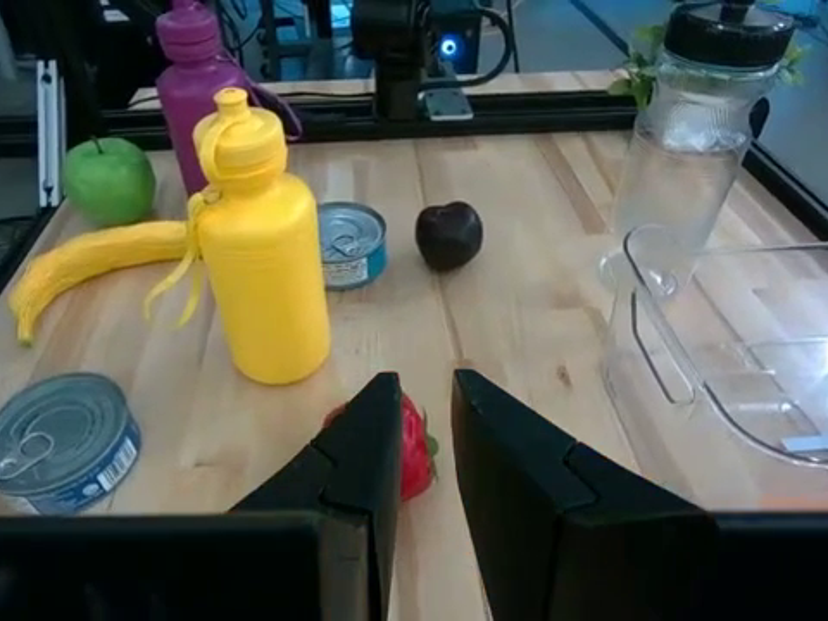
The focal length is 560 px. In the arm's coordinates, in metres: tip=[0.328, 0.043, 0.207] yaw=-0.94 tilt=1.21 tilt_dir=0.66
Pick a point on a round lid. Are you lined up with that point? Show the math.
Round lid: at (725, 33)
Going straight down, the gripper lands: below the image
Error right in the image ≈ 0.183 m
Error up in the image ≈ 0.276 m
Image right, in the arm's axes = (cos(yaw), sin(yaw)) = (cos(-0.94), sin(-0.94)) = (0.590, -0.808)
Image up, in the arm's axes = (-sin(yaw), cos(yaw)) = (0.808, 0.590)
Move = error right × image right + error up × image up = 0.183 × (0.590, -0.808) + 0.276 × (0.808, 0.590) = (0.331, 0.015) m
Target = tip + move = (0.328, 0.043) + (0.331, 0.015) = (0.659, 0.058) m
Distance to move = √(0.331² + 0.015²) = 0.331 m
Lined up (within 0.02 m)? 0.331 ≥ 0.02, so no
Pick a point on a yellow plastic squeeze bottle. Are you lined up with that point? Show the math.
Yellow plastic squeeze bottle: at (254, 209)
Going straight down, the gripper lands: below the image
Error right in the image ≈ -0.088 m
Error up in the image ≈ 0.196 m
Image right, in the arm's axes = (cos(yaw), sin(yaw)) = (cos(-0.94), sin(-0.94)) = (0.590, -0.808)
Image up, in the arm's axes = (-sin(yaw), cos(yaw)) = (0.808, 0.590)
Move = error right × image right + error up × image up = -0.088 × (0.590, -0.808) + 0.196 × (0.808, 0.590) = (0.106, 0.187) m
Target = tip + move = (0.328, 0.043) + (0.106, 0.187) = (0.434, 0.230) m
Distance to move = √(0.106² + 0.187²) = 0.215 m
Lined up (within 0.02 m)? 0.215 ≥ 0.02, so no
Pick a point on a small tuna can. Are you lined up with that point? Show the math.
Small tuna can: at (59, 442)
Going straight down, the gripper lands: below the image
Error right in the image ≈ -0.217 m
Error up in the image ≈ 0.124 m
Image right, in the arm's axes = (cos(yaw), sin(yaw)) = (cos(-0.94), sin(-0.94)) = (0.590, -0.808)
Image up, in the arm's axes = (-sin(yaw), cos(yaw)) = (0.808, 0.590)
Move = error right × image right + error up × image up = -0.217 × (0.590, -0.808) + 0.124 × (0.808, 0.590) = (-0.028, 0.248) m
Target = tip + move = (0.328, 0.043) + (-0.028, 0.248) = (0.300, 0.291) m
Distance to move = √((-0.028)² + 0.248²) = 0.250 m
Lined up (within 0.02 m)? 0.250 ≥ 0.02, so no
